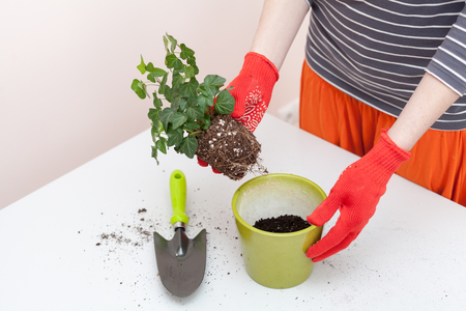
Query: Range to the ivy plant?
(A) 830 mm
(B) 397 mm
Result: A
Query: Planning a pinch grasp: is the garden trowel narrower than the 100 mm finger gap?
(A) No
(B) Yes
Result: B
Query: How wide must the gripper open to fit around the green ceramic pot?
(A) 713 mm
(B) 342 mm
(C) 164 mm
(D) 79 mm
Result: C
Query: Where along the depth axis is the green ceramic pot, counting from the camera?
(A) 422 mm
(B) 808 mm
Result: B
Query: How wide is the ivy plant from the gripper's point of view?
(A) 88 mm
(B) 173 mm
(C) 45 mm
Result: B
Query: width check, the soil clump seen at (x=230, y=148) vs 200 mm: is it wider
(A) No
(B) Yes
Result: A
